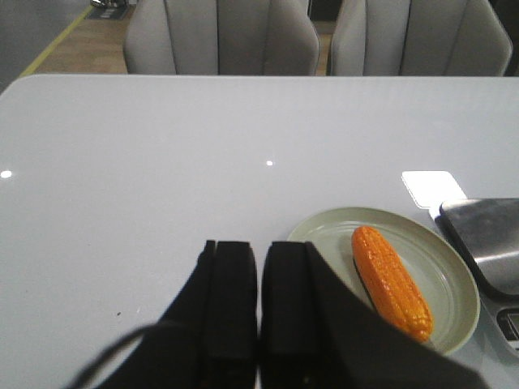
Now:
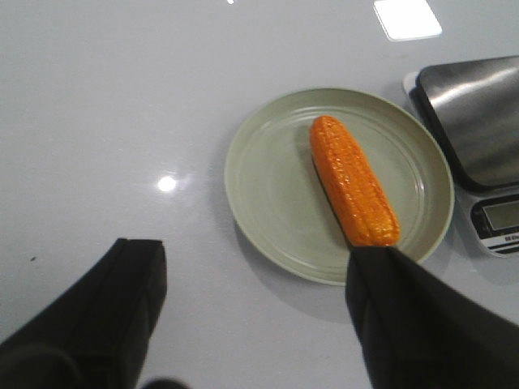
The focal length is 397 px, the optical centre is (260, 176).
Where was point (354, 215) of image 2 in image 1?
[392, 302]
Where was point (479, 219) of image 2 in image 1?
[505, 323]
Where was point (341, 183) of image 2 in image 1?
[380, 277]
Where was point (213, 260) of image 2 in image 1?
hidden
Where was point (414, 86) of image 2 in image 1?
[439, 214]
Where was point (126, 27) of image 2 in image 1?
[207, 156]
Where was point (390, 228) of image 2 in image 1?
[424, 316]
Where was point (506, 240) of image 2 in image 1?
out of view
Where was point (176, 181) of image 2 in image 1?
hidden
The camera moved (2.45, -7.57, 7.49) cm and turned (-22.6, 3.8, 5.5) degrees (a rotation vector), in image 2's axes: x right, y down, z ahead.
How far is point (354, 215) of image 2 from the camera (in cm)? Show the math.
Match in image 1: (392, 302)
Lens distortion: small
Without the rotation = (392, 302) rotated by (22.6, -3.8, -5.5) degrees = (362, 130)
Disparity in y = 130 - 215 = -85 px
Pixels from centre = 130 - 176 = -46 px
Depth = (focal length * move down - pixels from centre * move ahead) / disparity = (397 * (-7.57) - (-46) * 7.49) / (-85) = (-3005.29 - (-344.54)) / (-85) = -2660.75 / (-85) = 31.3 cm
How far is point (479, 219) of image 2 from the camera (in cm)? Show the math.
Match in image 1: (505, 323)
Lens distortion: small
Without the rotation = (505, 323) rotated by (22.6, -3.8, -5.5) degrees = (463, 138)
Disparity in y = 138 - 219 = -81 px
Pixels from centre = 138 - 176 = -38 px
Depth = (focal length * move down - pixels from centre * move ahead) / disparity = (397 * (-7.57) - (-38) * 7.49) / (-81) = (-3005.29 - (-284.62)) / (-81) = -2720.67 / (-81) = 33.6 cm
